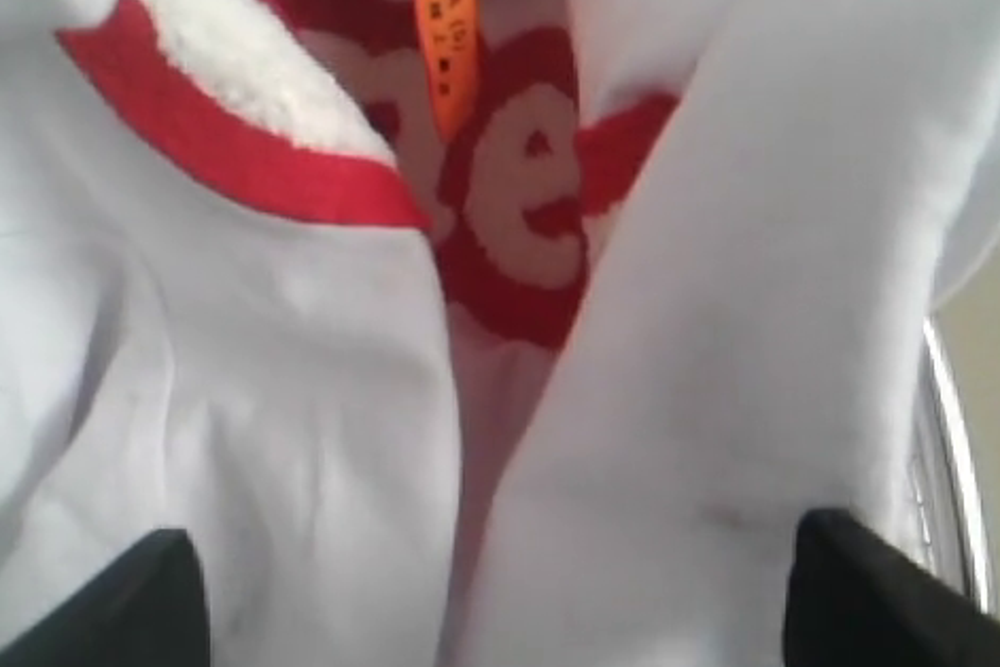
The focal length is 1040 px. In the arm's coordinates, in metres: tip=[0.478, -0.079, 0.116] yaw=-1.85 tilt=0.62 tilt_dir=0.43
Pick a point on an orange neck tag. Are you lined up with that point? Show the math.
Orange neck tag: pixel (446, 20)
Going straight down, the gripper lands at: (560, 586)
Error right in the picture ≈ -0.025 m
Error up in the picture ≈ 0.085 m
Picture right, in the arm's axes = (cos(yaw), sin(yaw)) = (cos(-1.85), sin(-1.85)) = (-0.276, -0.961)
Picture up, in the arm's axes = (-sin(yaw), cos(yaw)) = (0.961, -0.276)
Move = error right * picture right + error up * picture up = -0.025 * (-0.276, -0.961) + 0.085 * (0.961, -0.276) = (0.089, 0.001) m
New position = tip + move = (0.478, -0.079) + (0.089, 0.001) = (0.567, -0.078) m
Distance to move = sqrt(0.089^2 + 0.001^2) = 0.089 m
Lined up (within 0.02 m)? 0.089 >= 0.02, so no
